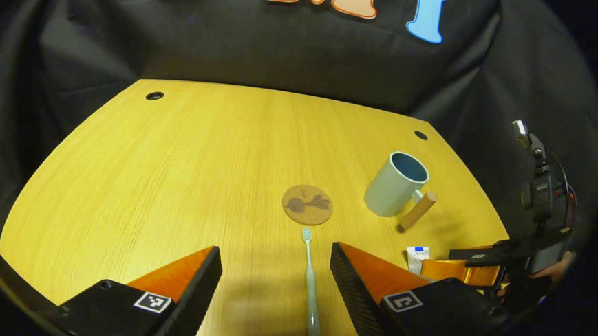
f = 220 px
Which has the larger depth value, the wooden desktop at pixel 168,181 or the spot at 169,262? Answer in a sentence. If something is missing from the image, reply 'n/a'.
The wooden desktop at pixel 168,181 is further.
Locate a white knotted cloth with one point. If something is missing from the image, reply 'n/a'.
n/a
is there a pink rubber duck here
no
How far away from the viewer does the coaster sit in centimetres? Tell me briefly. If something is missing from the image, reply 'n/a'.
Maybe 33.1 centimetres.
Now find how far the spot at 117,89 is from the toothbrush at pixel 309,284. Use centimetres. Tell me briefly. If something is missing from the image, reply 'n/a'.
82.0 centimetres or so.
